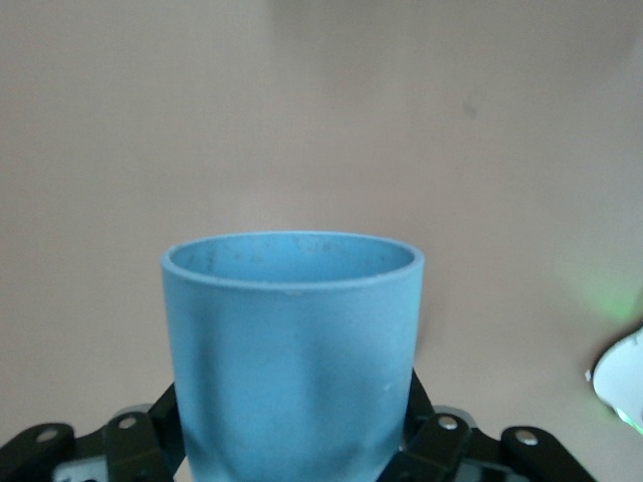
camera-to-point (224,62) distance - 39.9 centimetres
point (534,34) distance to camera - 40.6 centimetres
farther from lens, point (187,95) or point (454,269) - Point (454,269)
nearer to lens (point (102,87) / point (370,389)) - Point (370,389)
